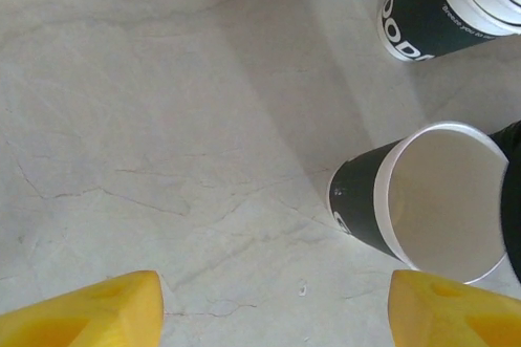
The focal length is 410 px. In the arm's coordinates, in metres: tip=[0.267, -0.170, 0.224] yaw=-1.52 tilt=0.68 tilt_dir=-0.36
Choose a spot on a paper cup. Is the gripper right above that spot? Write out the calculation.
Paper cup: at (418, 198)
Where the gripper would land: (183, 234)
Offset right in the image ≈ 0.171 m
Offset up in the image ≈ 0.023 m
Image right, in the arm's axes = (cos(yaw), sin(yaw)) = (cos(-1.52), sin(-1.52)) = (0.051, -0.999)
Image up, in the arm's axes = (-sin(yaw), cos(yaw)) = (0.999, 0.051)
Move = offset right × image right + offset up × image up = 0.171 × (0.051, -0.999) + 0.023 × (0.999, 0.051) = (0.032, -0.170) m
New position = tip + move = (0.267, -0.170) + (0.032, -0.170) = (0.299, -0.340) m
Distance to move = √(0.032² + (-0.170)²) = 0.173 m
Lined up (within 0.02 m)? 0.173 ≥ 0.02, so no
